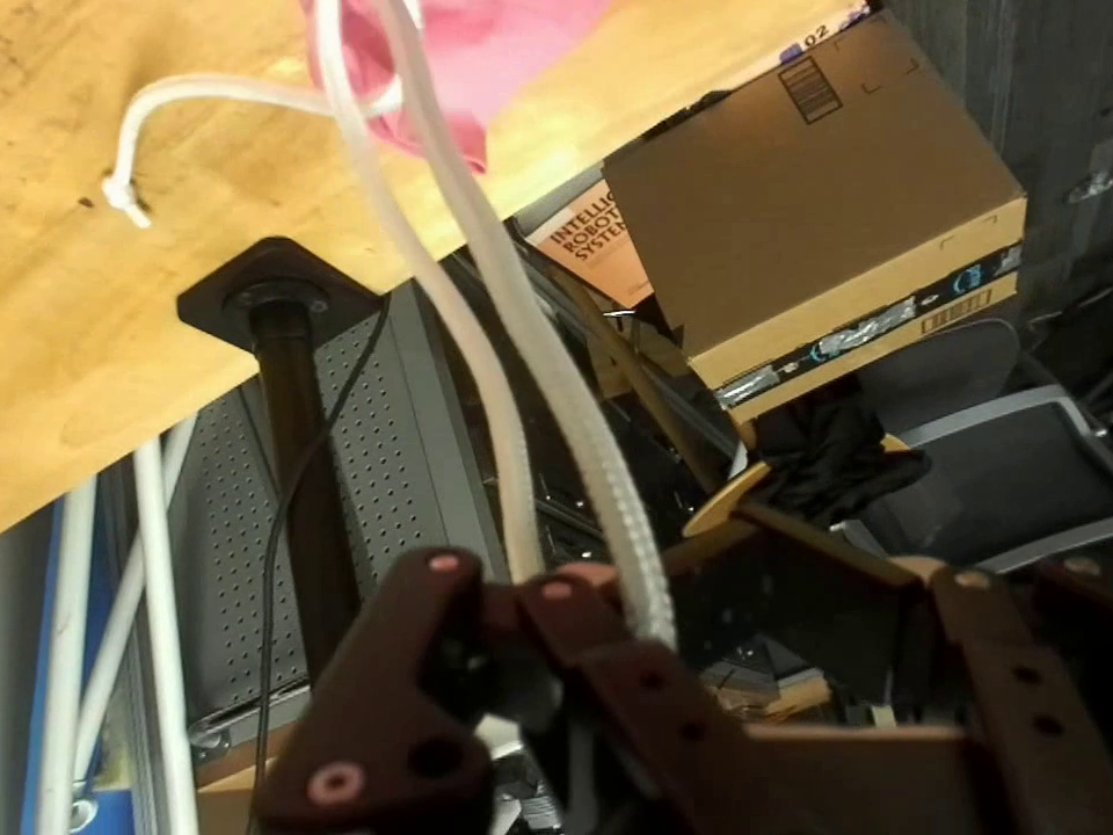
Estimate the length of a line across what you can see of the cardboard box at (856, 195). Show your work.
Real size ≈ 33.4 cm
Edge pixels: (656, 291), (982, 136)
Size in pixels = √((982 - 656)² + (291 - 136)²) = 361 px
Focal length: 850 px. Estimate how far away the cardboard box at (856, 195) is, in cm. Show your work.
Depth = focal length · real size / size in pixels = 850 · 33.4 / 361 = 78.6 cm
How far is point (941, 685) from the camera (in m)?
0.099
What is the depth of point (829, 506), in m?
1.322
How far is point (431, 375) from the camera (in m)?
1.214
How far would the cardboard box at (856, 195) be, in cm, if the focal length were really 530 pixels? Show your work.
Depth = focal length · real size / size in pixels = 530 · 33.4 / 361 = 49.0 cm
